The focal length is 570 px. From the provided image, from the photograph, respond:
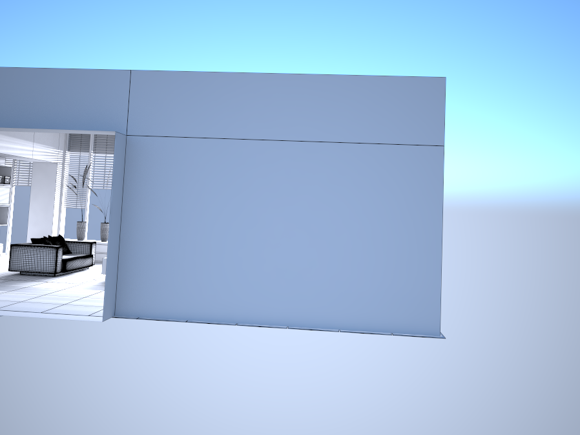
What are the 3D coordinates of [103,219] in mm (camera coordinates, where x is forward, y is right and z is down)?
(25332, -8295, 83)

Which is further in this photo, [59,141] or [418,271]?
[59,141]

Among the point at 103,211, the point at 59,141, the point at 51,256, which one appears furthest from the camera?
the point at 103,211

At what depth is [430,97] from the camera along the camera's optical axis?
674 centimetres

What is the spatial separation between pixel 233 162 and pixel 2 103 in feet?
10.2

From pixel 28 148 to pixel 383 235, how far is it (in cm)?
858

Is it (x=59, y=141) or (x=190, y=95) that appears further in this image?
(x=59, y=141)

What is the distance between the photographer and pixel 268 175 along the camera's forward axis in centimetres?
691

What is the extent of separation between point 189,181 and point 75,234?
18187 millimetres

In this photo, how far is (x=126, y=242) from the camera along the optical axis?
707 cm

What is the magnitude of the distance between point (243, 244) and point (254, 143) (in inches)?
48.8

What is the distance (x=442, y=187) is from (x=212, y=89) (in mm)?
3042

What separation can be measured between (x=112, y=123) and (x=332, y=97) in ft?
9.13

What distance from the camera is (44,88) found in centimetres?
713

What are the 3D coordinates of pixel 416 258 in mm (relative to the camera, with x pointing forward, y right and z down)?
(6782, 1493, 475)

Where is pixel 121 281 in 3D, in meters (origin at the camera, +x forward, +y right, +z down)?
(7.08, -2.07, 0.78)

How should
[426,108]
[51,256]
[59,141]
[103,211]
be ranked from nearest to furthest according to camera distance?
[426,108] → [51,256] → [59,141] → [103,211]

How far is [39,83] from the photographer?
714cm

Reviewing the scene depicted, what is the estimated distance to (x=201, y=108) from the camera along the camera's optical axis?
6968 mm

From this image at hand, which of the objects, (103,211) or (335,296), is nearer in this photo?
(335,296)

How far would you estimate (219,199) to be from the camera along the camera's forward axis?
696 centimetres

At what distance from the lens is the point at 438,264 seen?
676 cm

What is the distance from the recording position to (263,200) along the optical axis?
6.92 m
